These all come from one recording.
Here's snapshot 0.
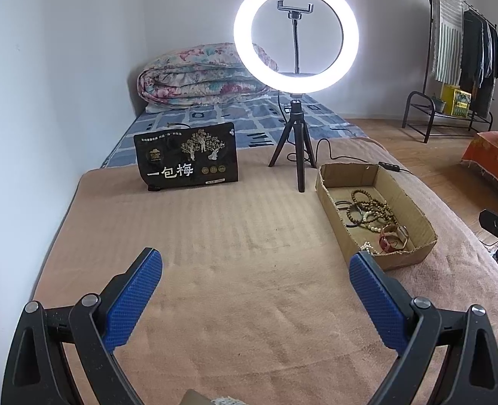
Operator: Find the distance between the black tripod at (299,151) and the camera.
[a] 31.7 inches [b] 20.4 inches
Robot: b
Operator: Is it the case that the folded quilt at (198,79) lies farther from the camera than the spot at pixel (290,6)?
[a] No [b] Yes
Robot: b
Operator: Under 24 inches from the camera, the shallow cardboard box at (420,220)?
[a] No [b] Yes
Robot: b
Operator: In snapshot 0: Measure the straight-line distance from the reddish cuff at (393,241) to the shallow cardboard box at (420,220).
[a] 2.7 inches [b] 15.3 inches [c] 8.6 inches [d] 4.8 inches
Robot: a
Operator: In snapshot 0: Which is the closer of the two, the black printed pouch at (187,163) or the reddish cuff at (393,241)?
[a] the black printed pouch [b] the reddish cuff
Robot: b
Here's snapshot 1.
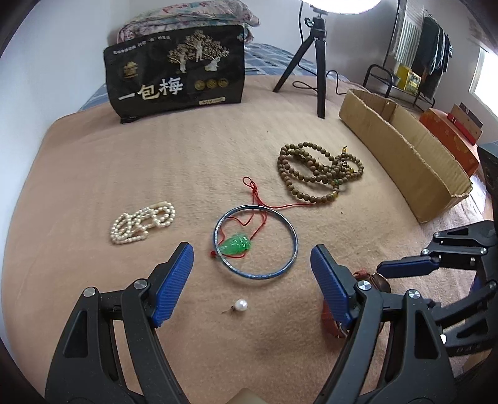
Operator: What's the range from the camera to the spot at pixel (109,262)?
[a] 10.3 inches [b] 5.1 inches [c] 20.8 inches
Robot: b
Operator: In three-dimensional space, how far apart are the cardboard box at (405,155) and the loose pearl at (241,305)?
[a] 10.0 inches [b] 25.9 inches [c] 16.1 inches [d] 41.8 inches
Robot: a
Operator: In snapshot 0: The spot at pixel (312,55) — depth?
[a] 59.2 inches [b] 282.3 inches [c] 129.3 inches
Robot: a
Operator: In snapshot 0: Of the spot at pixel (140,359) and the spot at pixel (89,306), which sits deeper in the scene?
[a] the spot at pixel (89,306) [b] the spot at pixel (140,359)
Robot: b
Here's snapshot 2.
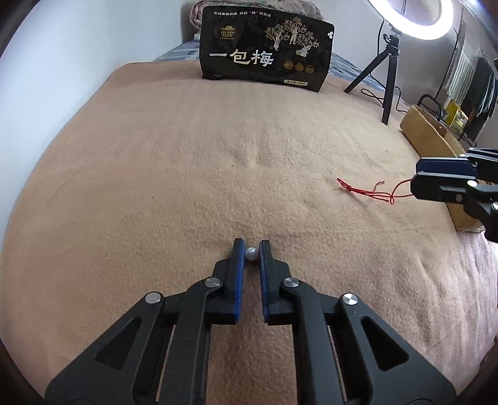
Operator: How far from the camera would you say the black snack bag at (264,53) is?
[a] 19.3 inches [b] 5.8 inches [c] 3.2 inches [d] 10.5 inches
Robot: d
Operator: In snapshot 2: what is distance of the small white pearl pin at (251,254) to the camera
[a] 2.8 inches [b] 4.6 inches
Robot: b
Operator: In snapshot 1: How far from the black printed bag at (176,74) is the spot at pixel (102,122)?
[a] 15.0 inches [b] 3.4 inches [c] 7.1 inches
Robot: c
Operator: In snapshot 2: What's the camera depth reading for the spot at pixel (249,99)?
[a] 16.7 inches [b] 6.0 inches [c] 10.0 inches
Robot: c
